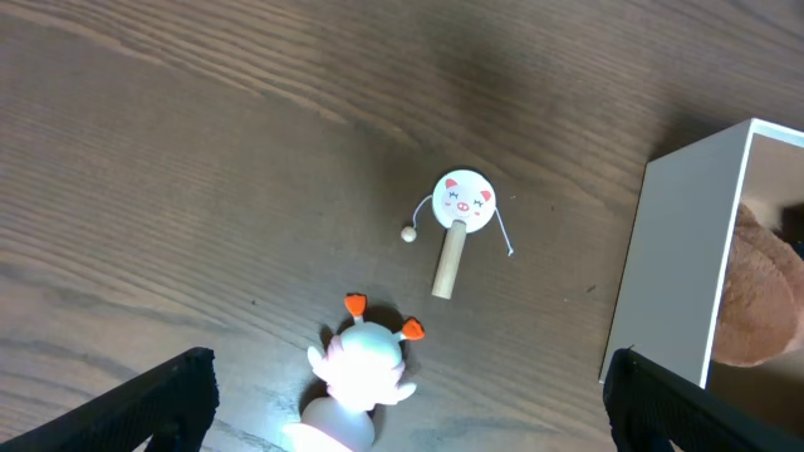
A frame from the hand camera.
How far are you from the brown plush at <760, 319>? Measure from the fingertips. [cm]
27.8 centimetres

From the fingertips, how far forward (along the gripper axis) is the pink-white toy at <361, 364> in cm?
13.0 centimetres

Determine if the pink-white toy at <361, 364> is positioned left of the end effector.
yes

